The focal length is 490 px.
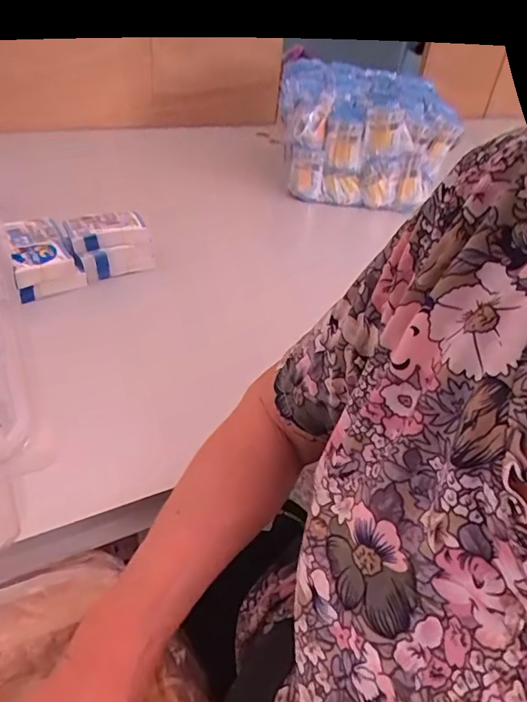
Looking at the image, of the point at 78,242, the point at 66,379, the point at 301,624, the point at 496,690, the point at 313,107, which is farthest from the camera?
the point at 313,107

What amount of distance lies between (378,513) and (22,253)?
0.580 meters

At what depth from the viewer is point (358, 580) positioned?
0.781 feet

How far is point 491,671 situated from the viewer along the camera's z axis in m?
0.185

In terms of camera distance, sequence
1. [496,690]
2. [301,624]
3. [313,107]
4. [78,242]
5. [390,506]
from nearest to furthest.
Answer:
[496,690] → [390,506] → [301,624] → [78,242] → [313,107]

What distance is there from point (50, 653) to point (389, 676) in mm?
224

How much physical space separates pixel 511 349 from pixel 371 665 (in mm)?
157

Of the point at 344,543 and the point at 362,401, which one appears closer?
the point at 344,543

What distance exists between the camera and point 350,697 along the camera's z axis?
234mm

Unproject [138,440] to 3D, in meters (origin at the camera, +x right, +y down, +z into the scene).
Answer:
(-0.231, 0.166, 0.914)

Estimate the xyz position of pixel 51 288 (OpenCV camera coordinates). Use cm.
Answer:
(-27.6, -8.2, 64.3)

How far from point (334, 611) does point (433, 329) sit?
0.491ft

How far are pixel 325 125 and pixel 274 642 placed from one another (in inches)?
32.78

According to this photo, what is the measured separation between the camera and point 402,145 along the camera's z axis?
90.4 centimetres

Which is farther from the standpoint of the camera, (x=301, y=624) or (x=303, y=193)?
(x=303, y=193)

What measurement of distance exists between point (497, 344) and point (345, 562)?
12.9 centimetres

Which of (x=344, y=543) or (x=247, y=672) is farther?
(x=247, y=672)

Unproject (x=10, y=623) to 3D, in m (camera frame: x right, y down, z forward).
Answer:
(-0.161, 0.174, 0.314)

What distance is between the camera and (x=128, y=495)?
940 millimetres

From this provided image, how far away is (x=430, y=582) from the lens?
0.212 metres

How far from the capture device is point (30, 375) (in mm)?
714

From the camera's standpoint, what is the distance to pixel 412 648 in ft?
0.718

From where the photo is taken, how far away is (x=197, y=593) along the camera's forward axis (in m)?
0.327
